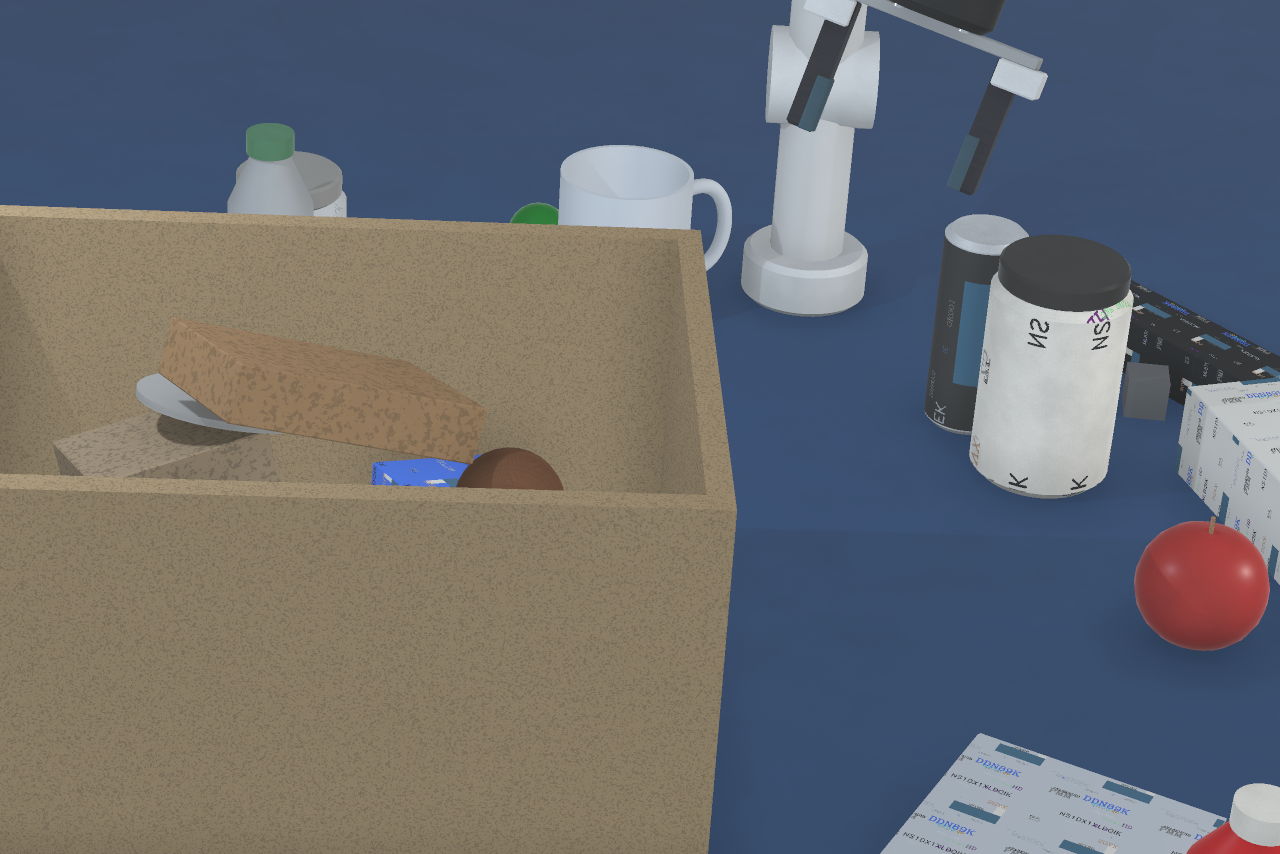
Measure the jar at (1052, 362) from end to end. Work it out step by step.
Real size ≈ 16.1 cm
Opposite edges: (1035, 497), (1069, 236)
Size in the image = √((1069 - 1035)² + (497 - 236)²) = 263 px
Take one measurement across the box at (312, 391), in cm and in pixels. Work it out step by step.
Real size ≈ 16.4 cm
Opposite edges: (161, 363), (483, 423)
Size in the image = √((483 - 161)² + (423 - 363)²) = 328 px
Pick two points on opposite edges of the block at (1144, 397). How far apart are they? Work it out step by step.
Real size ≈ 3.6 cm
Opposite edges: (1143, 418), (1148, 364)
Size in the image = √((1148 - 1143)² + (418 - 364)²) = 54 px
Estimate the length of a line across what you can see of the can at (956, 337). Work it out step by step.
Real size ≈ 13.8 cm
Opposite edges: (932, 421), (991, 215)
Size in the image = √((991 - 932)² + (421 - 215)²) = 214 px
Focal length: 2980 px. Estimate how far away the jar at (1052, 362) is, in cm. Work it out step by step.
Depth = focal length · real size / size in the image = 2980 · 16.1 / 263 = 182.4 cm
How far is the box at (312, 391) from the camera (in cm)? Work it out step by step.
Depth = focal length · real size / size in the image = 2980 · 16.4 / 328 = 149.0 cm
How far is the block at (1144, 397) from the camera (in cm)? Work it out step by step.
Depth = focal length · real size / size in the image = 2980 · 3.6 / 54 = 198.7 cm
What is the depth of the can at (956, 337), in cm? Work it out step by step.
Depth = focal length · real size / size in the image = 2980 · 13.8 / 214 = 192.2 cm
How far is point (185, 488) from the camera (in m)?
1.355
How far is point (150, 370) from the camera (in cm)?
164.3
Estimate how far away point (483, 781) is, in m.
1.435
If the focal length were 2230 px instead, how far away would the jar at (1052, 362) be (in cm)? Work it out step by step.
Depth = focal length · real size / size in the image = 2230 · 16.1 / 263 = 136.5 cm
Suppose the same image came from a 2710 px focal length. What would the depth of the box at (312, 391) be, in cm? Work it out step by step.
Depth = focal length · real size / size in the image = 2710 · 16.4 / 328 = 135.5 cm
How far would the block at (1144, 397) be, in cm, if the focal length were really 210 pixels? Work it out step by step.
Depth = focal length · real size / size in the image = 210 · 3.6 / 54 = 14.0 cm
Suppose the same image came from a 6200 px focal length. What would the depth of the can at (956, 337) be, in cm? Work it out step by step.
Depth = focal length · real size / size in the image = 6200 · 13.8 / 214 = 399.8 cm
